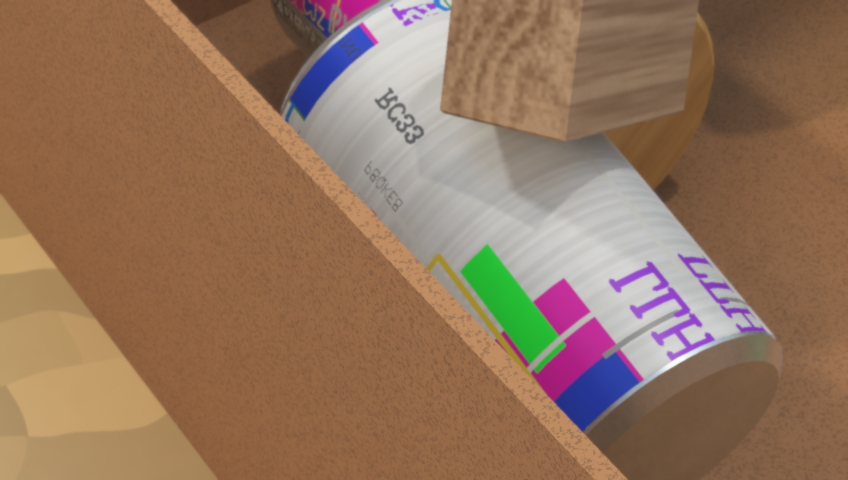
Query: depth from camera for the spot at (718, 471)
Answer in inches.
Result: 21.0
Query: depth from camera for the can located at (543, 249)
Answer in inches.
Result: 18.0
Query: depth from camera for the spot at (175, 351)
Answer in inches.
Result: 20.8
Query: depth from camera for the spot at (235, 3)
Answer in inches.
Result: 27.0
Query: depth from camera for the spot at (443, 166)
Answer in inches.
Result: 18.6
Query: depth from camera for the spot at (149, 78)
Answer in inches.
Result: 17.3
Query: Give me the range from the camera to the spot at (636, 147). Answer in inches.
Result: 22.9
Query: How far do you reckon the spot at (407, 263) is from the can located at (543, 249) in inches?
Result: 4.0
